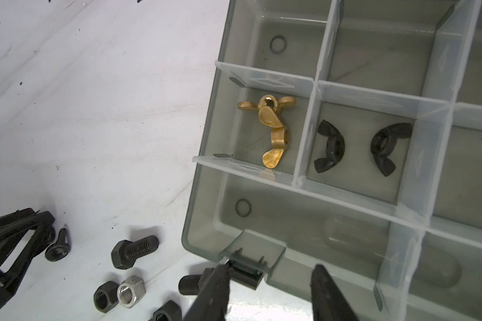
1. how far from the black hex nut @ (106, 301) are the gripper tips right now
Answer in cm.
25.2 centimetres
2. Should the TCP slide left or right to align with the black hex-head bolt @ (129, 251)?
left
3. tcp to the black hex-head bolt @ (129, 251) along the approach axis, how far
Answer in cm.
9.8 centimetres
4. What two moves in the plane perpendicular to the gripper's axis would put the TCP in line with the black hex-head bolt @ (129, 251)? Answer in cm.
left by 14.0 centimetres / down by 9.6 centimetres
